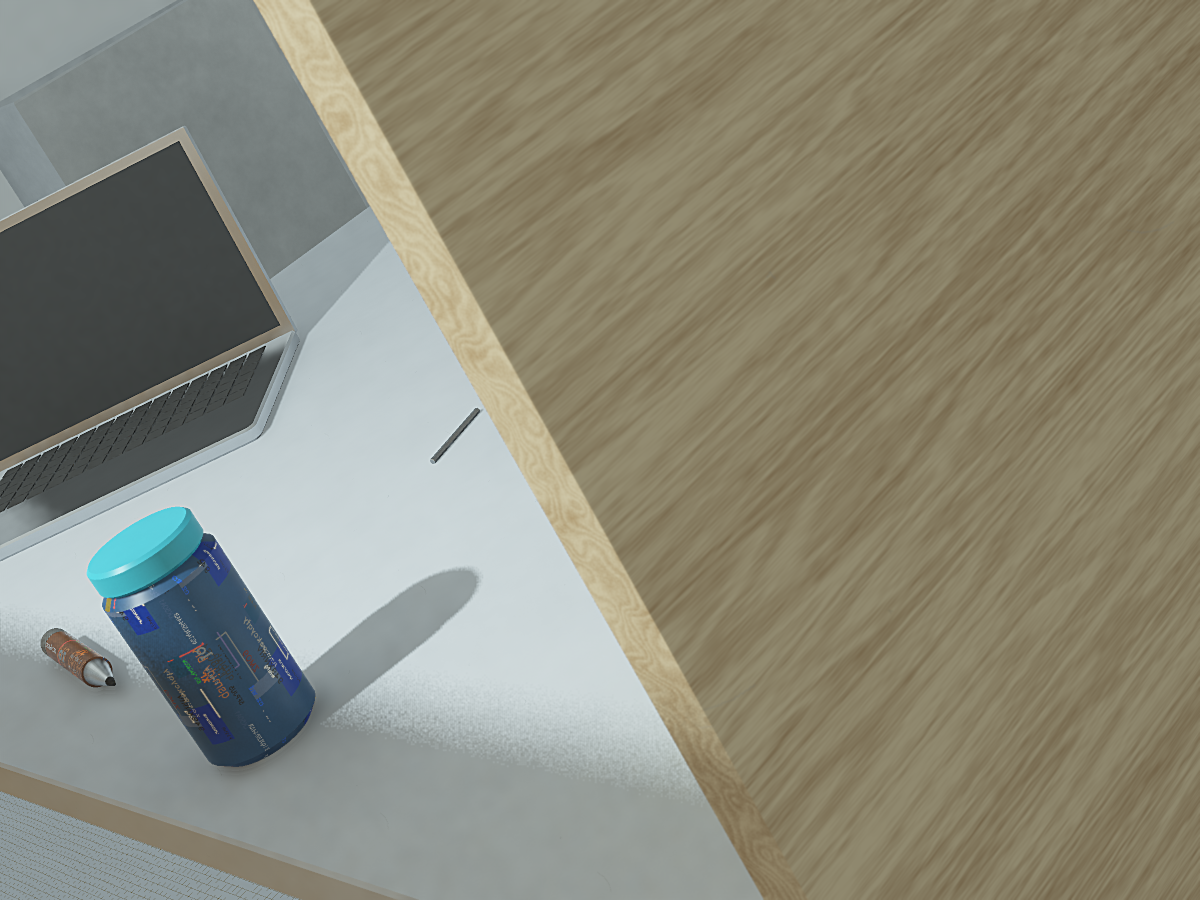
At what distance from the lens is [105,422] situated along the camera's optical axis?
1.601m

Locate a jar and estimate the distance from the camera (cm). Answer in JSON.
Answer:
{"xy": [202, 637], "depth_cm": 88.7}

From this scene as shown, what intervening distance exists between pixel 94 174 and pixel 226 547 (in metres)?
0.475

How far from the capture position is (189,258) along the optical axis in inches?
61.34

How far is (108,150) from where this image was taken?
11.108ft

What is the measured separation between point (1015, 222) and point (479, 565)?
0.498 m

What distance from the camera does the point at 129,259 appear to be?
5.122 ft

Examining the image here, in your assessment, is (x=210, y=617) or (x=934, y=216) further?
(x=210, y=617)

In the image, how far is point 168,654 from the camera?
2.911 ft

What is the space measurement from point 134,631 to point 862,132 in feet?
1.667

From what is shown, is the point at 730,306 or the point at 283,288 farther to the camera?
the point at 283,288

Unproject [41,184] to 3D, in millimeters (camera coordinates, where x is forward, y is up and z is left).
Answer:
(3396, 491, 1033)

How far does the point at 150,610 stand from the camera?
87.7 cm

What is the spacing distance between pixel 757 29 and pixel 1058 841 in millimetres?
267

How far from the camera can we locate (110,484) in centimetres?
142.7

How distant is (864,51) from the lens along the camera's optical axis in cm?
51.4

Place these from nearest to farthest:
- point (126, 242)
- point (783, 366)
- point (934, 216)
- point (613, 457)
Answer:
point (613, 457), point (783, 366), point (934, 216), point (126, 242)

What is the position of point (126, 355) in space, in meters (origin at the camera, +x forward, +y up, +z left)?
(1.587, 0.082, 0.409)
